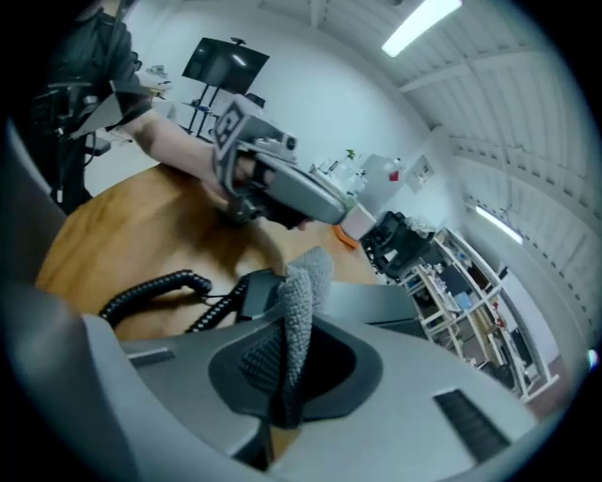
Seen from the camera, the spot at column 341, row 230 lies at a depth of 44.6 cm.
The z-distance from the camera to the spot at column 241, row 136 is 12.6 cm.
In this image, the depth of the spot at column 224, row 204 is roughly 21.7 cm.
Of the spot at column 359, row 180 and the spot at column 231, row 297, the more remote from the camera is the spot at column 359, row 180.
